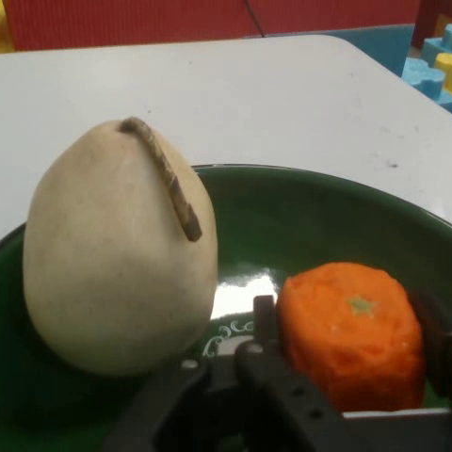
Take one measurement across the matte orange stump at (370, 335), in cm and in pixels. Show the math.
True size ≈ 4.1 cm
Opposite edges: (284, 341), (421, 332)
Apparent size = sqrt((421 - 284)^2 + (341 - 332)^2) = 137 px
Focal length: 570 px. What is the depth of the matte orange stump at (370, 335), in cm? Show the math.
Distance from the camera = focal length * true size / apparent size = 570 * 4.1 / 137 = 17.1 cm
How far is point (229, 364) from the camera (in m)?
0.15
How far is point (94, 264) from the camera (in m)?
0.17
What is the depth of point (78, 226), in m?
0.17
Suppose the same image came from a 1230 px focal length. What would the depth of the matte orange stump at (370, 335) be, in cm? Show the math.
Distance from the camera = focal length * true size / apparent size = 1230 * 4.1 / 137 = 36.8 cm
